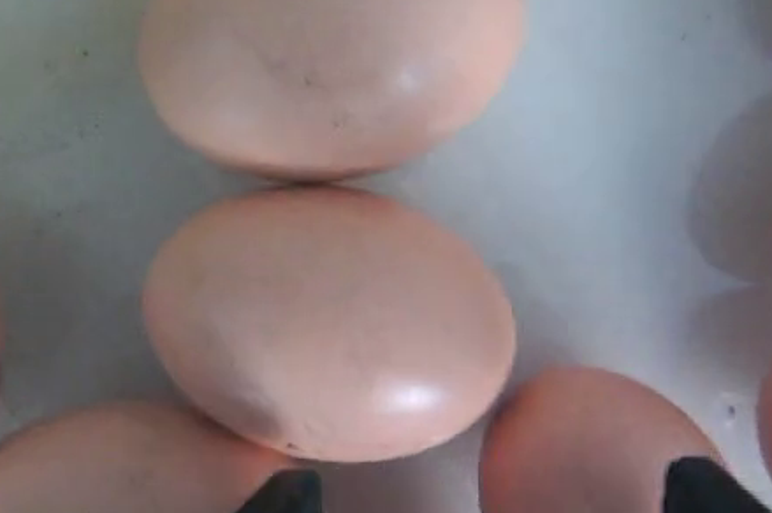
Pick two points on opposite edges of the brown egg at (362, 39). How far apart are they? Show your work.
Actual span ~ 5.7 cm
Edge pixels: (141, 39), (523, 39)
Span in the image = 523 - 141 = 382 px
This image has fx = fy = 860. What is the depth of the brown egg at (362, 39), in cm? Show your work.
Distance = focal length * actual span / span in the image = 860 * 5.7 / 382 = 12.8 cm
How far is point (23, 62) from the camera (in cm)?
15.0
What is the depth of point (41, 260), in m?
0.157
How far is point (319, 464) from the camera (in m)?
0.171
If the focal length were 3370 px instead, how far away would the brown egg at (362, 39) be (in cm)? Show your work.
Distance = focal length * actual span / span in the image = 3370 * 5.7 / 382 = 50.3 cm
